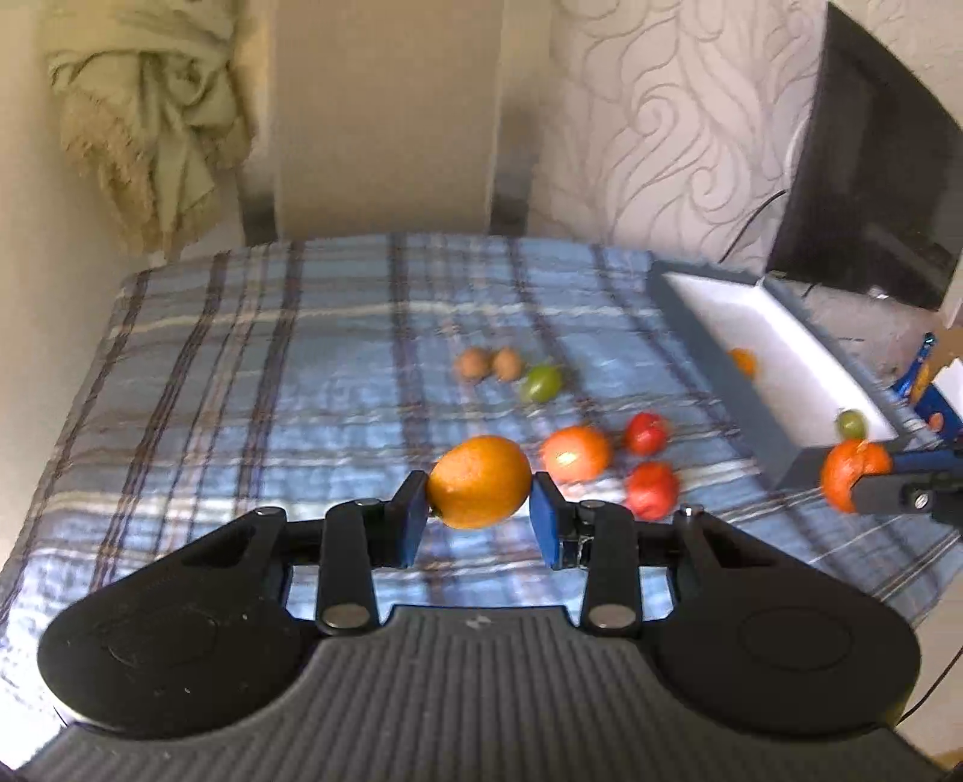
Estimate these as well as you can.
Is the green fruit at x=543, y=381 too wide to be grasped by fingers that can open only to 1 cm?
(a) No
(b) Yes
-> (b)
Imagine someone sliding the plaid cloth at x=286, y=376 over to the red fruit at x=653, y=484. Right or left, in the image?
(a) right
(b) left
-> (a)
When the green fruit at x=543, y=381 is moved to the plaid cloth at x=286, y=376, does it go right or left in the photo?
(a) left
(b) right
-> (a)
